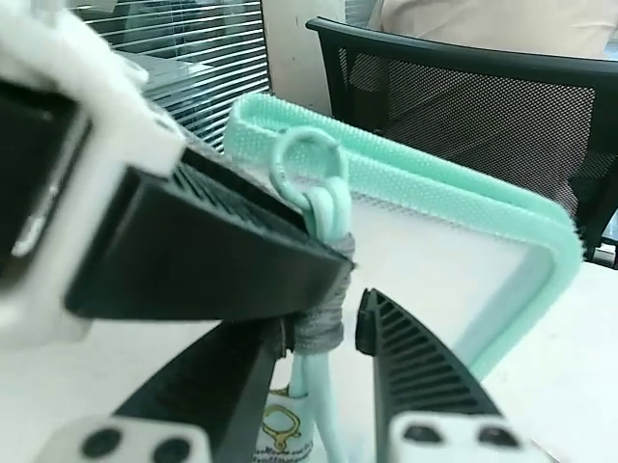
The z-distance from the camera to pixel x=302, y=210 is 0.12 m.
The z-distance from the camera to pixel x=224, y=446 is 0.08 m.
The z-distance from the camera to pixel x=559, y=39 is 0.55 m.
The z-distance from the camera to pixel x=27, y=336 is 0.06 m.
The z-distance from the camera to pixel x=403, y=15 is 0.63 m.
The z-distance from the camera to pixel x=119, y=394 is 0.31 m.
